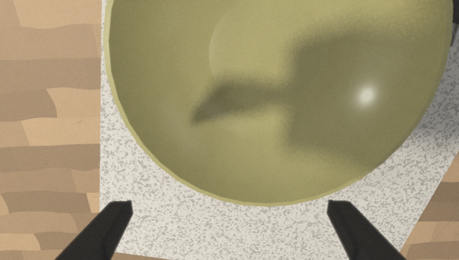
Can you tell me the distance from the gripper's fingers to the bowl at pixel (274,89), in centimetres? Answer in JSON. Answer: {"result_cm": 11.2}
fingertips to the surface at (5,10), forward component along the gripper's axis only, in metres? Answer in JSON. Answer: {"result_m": 0.106}
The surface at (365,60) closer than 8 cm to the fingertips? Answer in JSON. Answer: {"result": false}
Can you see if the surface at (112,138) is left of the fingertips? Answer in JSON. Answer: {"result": true}
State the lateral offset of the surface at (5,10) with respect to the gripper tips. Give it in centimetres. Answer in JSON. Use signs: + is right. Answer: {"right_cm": -15.0}
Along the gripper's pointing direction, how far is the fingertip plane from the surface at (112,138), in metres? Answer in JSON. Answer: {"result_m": 0.109}
